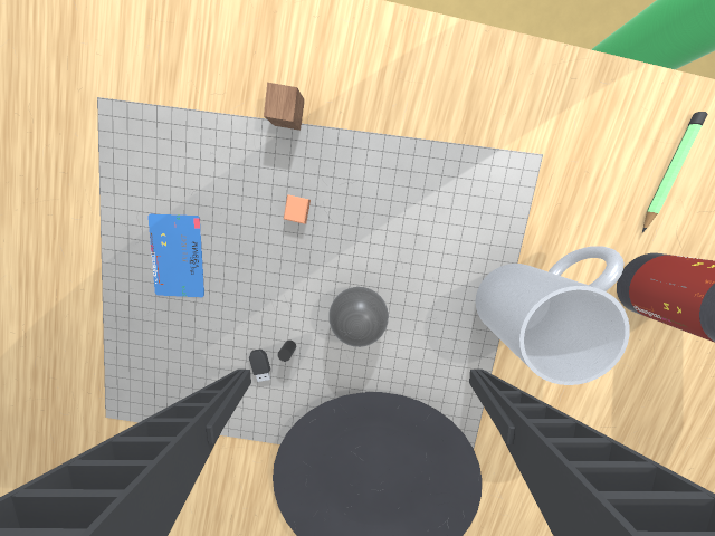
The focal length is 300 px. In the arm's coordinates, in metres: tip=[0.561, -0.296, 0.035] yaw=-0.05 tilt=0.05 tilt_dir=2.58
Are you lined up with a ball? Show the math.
Ball: at (359, 316)
Where the gripper would land: (366, 296)
Gap right in the picture ~ -0.006 m
Gap up in the picture ~ -0.014 m
Picture right, in the arm's axes = (cos(yaw), sin(yaw)) = (cos(-0.05), sin(-0.05)) = (0.999, -0.050)
Picture up, in the arm's axes = (-sin(yaw), cos(yaw)) = (0.050, 0.999)
Move = gap right * picture right + gap up * picture up = -0.006 * (0.999, -0.050) + (-0.014) * (0.050, 0.999) = (-0.007, -0.014) m
Target = tip + move = (0.561, -0.296) + (-0.007, -0.014) = (0.554, -0.310) m
Length of the move = sqrt((-0.007)**2 + (-0.014)**2) = 0.016 m
Lined up (within 0.02 m)? 0.016 < 0.02, so yes
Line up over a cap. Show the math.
Cap: at (286, 351)
Where the gripper would land: (366, 296)
Gap right in the picture ~ -0.081 m
Gap up in the picture ~ -0.063 m
Picture right, in the arm's axes = (cos(yaw), sin(yaw)) = (cos(-0.05), sin(-0.05)) = (0.999, -0.050)
Picture up, in the arm's axes = (-sin(yaw), cos(yaw)) = (0.050, 0.999)
Move = gap right * picture right + gap up * picture up = -0.081 * (0.999, -0.050) + (-0.063) * (0.050, 0.999) = (-0.084, -0.059) m
Target = tip + move = (0.561, -0.296) + (-0.084, -0.059) = (0.477, -0.355) m
Length of the move = sqrt((-0.084)**2 + (-0.059)**2) = 0.103 m
Lined up before the move (within 0.02 m)? 0.103 >= 0.02, so no
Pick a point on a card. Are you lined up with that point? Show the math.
Card: at (177, 255)
Where the gripper would land: (366, 296)
Gap right in the picture ~ -0.198 m
Gap up in the picture ~ 0.031 m
Picture right, in the arm's axes = (cos(yaw), sin(yaw)) = (cos(-0.05), sin(-0.05)) = (0.999, -0.050)
Picture up, in the arm's axes = (-sin(yaw), cos(yaw)) = (0.050, 0.999)
Move = gap right * picture right + gap up * picture up = -0.198 * (0.999, -0.050) + 0.031 * (0.050, 0.999) = (-0.196, 0.041) m
Target = tip + move = (0.561, -0.296) + (-0.196, 0.041) = (0.365, -0.255) m
Length of the move = sqrt((-0.196)**2 + 0.041**2) = 0.200 m
Lined up (within 0.02 m)? 0.200 >= 0.02, so no
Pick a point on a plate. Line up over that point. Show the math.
Plate: at (377, 470)
Where the gripper would land: (366, 296)
Gap right in the picture ~ 0.011 m
Gap up in the picture ~ -0.218 m
Picture right, in the arm's axes = (cos(yaw), sin(yaw)) = (cos(-0.05), sin(-0.05)) = (0.999, -0.050)
Picture up, in the arm's axes = (-sin(yaw), cos(yaw)) = (0.050, 0.999)
Move = gap right * picture right + gap up * picture up = 0.011 * (0.999, -0.050) + (-0.218) * (0.050, 0.999) = (0.000, -0.218) m
Target = tip + move = (0.561, -0.296) + (0.000, -0.218) = (0.561, -0.514) m
Length of the move = sqrt(0.000**2 + (-0.218)**2) = 0.218 m
Lined up before the move (within 0.02 m)? 0.218 >= 0.02, so no
